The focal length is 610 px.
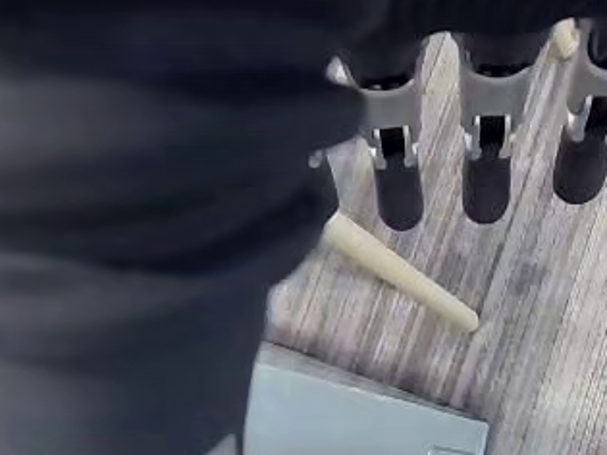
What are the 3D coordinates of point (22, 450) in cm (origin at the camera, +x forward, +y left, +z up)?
(6.4, 2.8, -2.3)

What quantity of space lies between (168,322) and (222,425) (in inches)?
0.66

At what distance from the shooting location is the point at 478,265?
652 mm

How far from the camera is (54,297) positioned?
56 mm

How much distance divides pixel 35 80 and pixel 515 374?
0.603 meters

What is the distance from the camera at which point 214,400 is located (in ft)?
0.216

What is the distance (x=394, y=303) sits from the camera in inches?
27.73

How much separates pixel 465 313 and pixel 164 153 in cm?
57.7

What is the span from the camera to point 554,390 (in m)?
0.554

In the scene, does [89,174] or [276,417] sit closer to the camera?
[89,174]

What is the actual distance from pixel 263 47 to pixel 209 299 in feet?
0.077

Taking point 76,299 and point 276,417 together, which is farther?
point 276,417

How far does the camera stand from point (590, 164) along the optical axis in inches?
6.14

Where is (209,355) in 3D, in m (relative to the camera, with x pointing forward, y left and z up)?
(0.063, 0.010, -0.013)

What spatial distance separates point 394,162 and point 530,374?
1.572 ft

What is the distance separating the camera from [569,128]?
148 millimetres

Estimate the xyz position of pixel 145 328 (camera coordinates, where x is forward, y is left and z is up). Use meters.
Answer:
(0.058, 0.014, -0.010)

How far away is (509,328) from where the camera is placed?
603 mm

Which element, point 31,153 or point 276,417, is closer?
point 31,153

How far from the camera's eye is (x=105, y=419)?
6.2cm

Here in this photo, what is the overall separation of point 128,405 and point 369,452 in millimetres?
386
